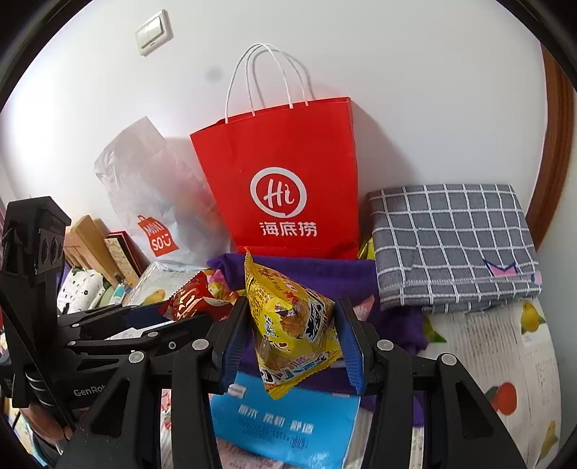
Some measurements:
What distance separates the white handles from the camera? In centimetres, please. -> 30.7 centimetres or so.
Is a folded grey checked cloth in the frame? -> Yes
Who is nearer to the camera, the yellow snack packet or pixel (416, 256)? -> Should be the yellow snack packet.
